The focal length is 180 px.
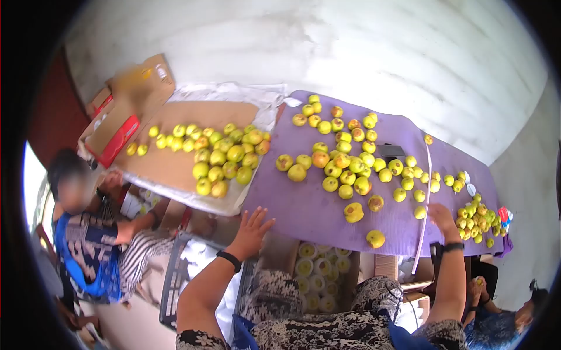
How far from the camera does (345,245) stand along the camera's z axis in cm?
56.8

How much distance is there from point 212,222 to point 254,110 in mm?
652

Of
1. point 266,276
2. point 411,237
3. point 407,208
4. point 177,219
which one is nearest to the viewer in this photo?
point 266,276

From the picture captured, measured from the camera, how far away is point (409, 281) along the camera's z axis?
77.0 centimetres

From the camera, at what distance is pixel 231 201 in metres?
0.61

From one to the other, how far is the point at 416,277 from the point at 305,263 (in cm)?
71.0

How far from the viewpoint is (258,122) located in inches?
32.30

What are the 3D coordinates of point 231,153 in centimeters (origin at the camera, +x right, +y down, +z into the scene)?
(-24.4, -10.2, 62.8)

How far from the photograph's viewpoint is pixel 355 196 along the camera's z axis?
0.66 m

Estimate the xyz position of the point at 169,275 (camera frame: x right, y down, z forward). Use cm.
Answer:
(-54.3, 40.3, 53.3)

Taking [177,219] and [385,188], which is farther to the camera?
[177,219]

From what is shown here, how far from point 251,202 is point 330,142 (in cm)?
44.1

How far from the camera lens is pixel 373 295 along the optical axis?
0.45 m

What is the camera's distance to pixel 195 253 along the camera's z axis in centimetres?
67.4

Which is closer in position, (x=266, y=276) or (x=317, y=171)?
(x=266, y=276)

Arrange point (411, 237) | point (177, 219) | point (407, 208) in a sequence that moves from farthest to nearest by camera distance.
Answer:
1. point (177, 219)
2. point (407, 208)
3. point (411, 237)

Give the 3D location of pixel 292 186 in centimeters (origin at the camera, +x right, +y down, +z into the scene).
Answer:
(-1.9, 1.9, 66.2)

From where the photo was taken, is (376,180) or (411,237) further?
(376,180)

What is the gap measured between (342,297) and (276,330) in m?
0.69

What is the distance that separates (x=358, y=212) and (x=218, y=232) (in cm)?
76.2

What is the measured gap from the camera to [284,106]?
90.4 cm

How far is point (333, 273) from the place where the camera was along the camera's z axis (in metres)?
0.74

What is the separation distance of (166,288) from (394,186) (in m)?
1.09
